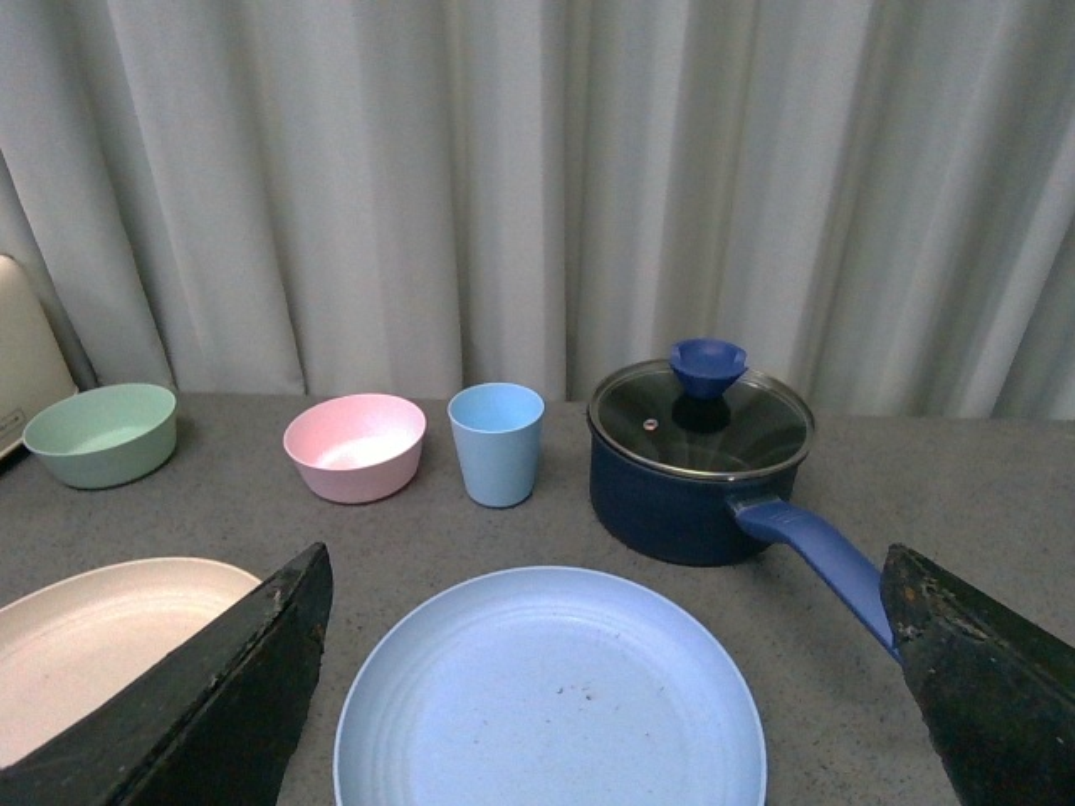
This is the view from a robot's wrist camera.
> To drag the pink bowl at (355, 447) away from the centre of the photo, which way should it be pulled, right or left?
left
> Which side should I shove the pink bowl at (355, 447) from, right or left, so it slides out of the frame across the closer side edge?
right
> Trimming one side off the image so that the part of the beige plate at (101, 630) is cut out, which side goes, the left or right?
left
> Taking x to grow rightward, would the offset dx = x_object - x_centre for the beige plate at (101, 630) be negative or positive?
negative
